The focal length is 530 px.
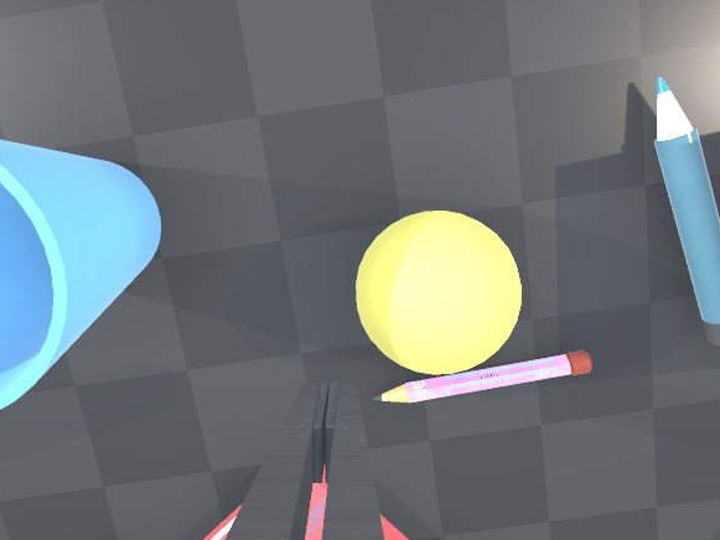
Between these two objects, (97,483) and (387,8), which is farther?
(97,483)

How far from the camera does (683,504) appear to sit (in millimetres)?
241

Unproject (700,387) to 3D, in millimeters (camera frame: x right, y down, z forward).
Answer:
(144, 50, 228)

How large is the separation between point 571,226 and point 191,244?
0.496 ft

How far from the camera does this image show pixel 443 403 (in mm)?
227

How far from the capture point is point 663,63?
19.8 centimetres

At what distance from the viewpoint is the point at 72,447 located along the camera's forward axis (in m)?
0.23

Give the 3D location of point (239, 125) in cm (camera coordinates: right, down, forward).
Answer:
(-4.6, -5.5, 19.9)

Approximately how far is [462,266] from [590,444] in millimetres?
127

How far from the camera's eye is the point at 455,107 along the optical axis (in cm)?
20.0

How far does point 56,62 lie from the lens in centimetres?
19.3

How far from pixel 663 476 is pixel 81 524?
0.26 metres

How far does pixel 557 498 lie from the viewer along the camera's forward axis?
0.785 feet

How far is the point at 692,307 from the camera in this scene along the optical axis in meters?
0.22

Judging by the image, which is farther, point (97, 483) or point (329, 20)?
point (97, 483)

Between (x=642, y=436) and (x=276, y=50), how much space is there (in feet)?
0.72

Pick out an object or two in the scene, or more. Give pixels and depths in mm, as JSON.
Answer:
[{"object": "marker", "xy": [698, 222], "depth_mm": 199}, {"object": "ball", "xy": [438, 292], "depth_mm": 158}, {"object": "cup", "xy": [11, 265], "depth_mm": 185}, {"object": "pencil", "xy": [490, 378], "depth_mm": 216}]
